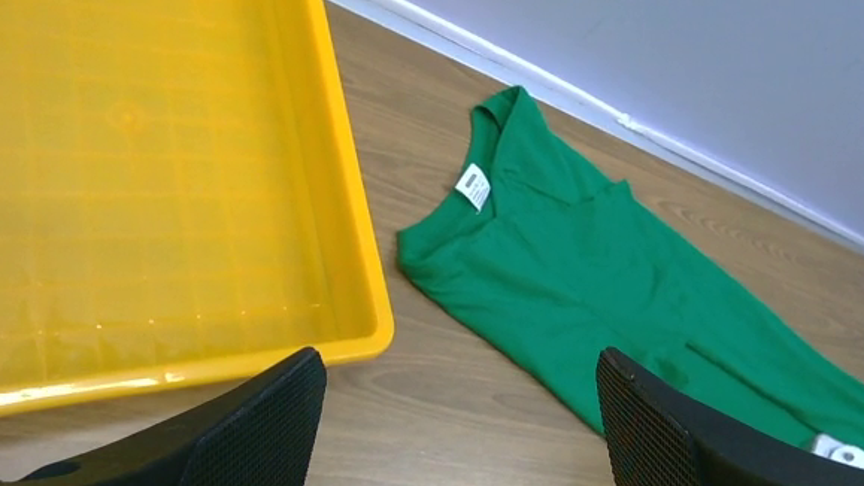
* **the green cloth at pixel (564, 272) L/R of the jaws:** right
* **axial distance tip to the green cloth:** 250mm
